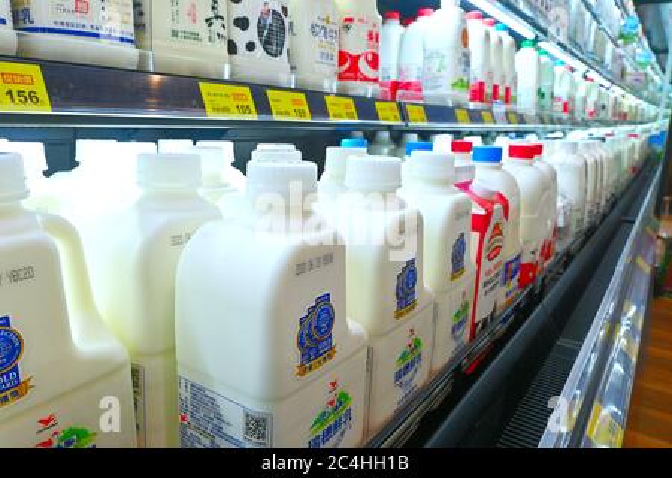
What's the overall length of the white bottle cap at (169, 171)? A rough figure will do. Measured end to end, the white bottle cap at (169, 171) is approximately 42 millimetres.
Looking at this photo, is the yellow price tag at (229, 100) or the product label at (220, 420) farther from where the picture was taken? For the yellow price tag at (229, 100) versus the product label at (220, 420), the deeper object is the yellow price tag.
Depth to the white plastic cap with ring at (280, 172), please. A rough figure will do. The camera's distance to the white plastic cap with ring at (280, 172) comes out to 457 millimetres.
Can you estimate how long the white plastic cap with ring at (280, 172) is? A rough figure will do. The object referred to as the white plastic cap with ring at (280, 172) is roughly 44 millimetres long.
